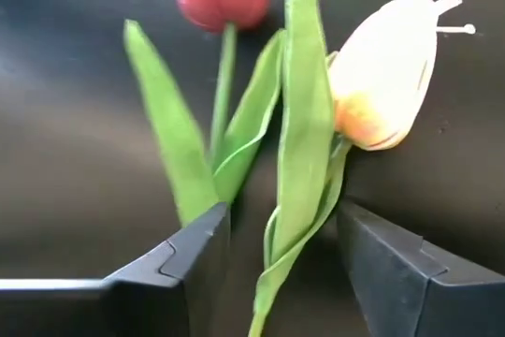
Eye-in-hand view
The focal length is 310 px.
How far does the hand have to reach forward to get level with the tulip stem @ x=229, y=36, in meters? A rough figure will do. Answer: Roughly 0.05 meters.
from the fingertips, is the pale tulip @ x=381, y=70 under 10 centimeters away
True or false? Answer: True.
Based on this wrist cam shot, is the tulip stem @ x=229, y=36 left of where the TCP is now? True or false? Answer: True.
